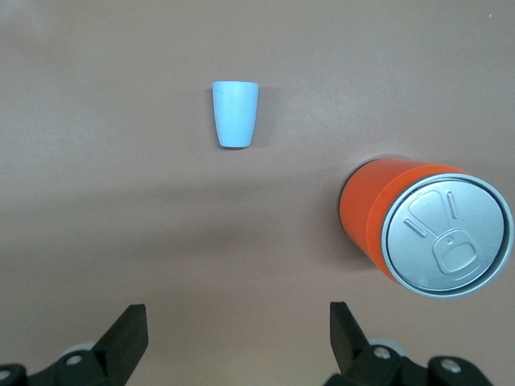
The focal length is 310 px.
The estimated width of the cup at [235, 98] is 3 inches.
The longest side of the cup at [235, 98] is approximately 4 inches.
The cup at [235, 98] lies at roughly 20 inches from the camera.
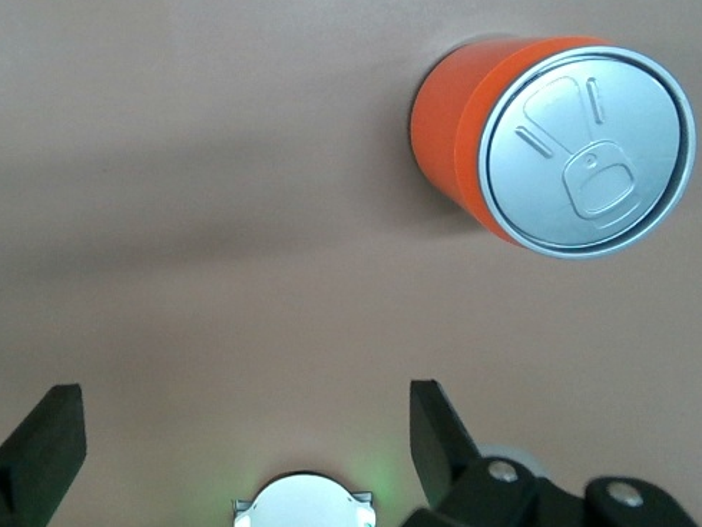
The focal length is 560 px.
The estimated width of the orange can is 6 inches.
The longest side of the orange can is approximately 10 inches.
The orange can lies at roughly 17 inches from the camera.
